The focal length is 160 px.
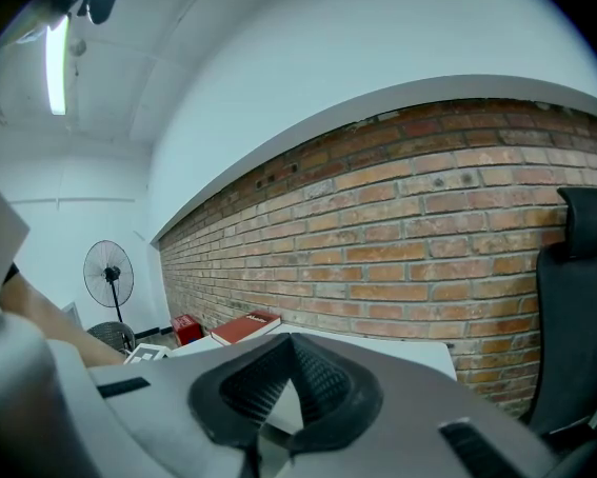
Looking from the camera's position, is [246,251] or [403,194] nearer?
[403,194]

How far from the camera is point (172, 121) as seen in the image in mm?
1235

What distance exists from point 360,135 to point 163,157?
1.922m

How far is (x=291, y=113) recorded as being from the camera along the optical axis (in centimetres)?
41.3

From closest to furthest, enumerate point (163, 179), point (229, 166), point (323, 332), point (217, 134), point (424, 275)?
point (424, 275)
point (323, 332)
point (229, 166)
point (217, 134)
point (163, 179)

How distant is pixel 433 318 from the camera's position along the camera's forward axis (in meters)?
0.332

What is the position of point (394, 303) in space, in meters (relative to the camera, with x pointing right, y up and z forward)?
(0.276, -0.182, 0.396)

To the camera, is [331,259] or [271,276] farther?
[271,276]

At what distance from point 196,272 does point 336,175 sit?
1174 millimetres

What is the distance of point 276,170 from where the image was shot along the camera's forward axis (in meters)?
0.628

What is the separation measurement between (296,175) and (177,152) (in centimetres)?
113.9

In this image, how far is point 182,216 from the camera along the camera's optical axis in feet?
3.565

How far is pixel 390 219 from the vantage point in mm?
409

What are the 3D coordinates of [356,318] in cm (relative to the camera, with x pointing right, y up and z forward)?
(18.6, -25.0, 45.5)

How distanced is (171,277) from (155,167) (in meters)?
1.452

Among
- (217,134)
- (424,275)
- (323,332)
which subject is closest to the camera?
(424,275)

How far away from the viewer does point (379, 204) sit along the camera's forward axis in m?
0.425

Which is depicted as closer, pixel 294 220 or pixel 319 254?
pixel 319 254

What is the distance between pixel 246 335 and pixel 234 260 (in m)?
0.416

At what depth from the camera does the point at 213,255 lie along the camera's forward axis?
0.916 meters

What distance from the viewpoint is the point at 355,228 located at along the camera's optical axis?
0.464 meters

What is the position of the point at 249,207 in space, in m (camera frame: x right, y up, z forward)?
(-0.230, 0.147, 0.720)

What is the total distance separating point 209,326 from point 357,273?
118.1 cm
